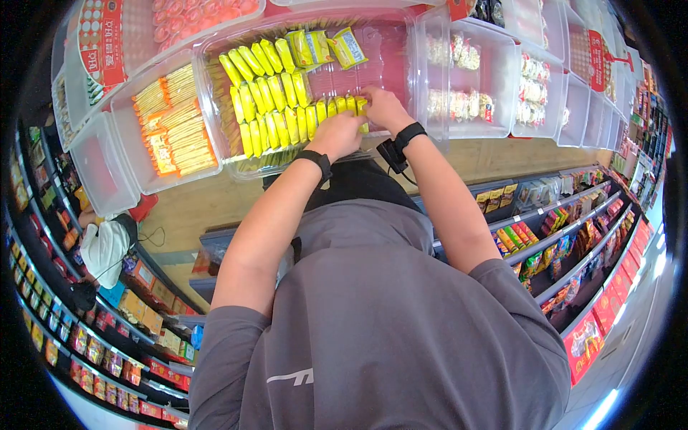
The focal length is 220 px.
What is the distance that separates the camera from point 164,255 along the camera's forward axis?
1665 mm

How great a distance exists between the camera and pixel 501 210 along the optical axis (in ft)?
5.910

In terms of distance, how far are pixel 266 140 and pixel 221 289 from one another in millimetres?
384

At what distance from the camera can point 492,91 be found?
1.757ft

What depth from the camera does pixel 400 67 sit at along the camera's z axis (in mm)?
491

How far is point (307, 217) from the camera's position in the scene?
42.1 cm

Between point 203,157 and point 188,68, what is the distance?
24.2 centimetres

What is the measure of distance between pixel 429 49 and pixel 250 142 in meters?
0.497

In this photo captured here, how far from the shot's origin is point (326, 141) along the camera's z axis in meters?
0.403

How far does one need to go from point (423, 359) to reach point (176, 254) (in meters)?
2.279

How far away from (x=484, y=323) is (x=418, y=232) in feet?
0.843

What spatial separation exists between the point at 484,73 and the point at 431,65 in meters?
0.265

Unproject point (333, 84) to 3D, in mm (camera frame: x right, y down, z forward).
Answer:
(-27, -314, 501)

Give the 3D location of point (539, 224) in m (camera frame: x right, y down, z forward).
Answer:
(2.053, 0.168, 1.630)

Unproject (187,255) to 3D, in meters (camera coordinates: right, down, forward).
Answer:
(-1.446, 0.437, 1.653)

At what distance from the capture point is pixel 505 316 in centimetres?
17.0

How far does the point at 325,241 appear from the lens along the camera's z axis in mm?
370

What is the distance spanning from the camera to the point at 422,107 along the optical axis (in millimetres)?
449
